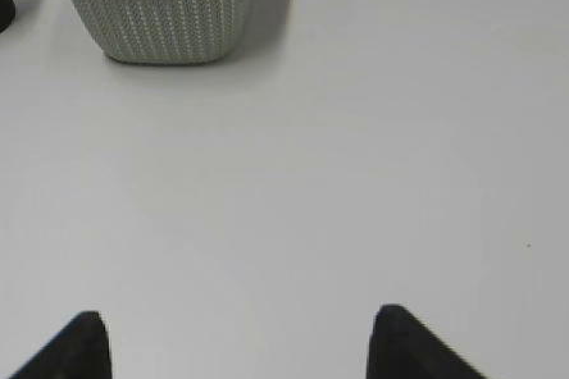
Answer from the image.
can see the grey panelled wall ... NO
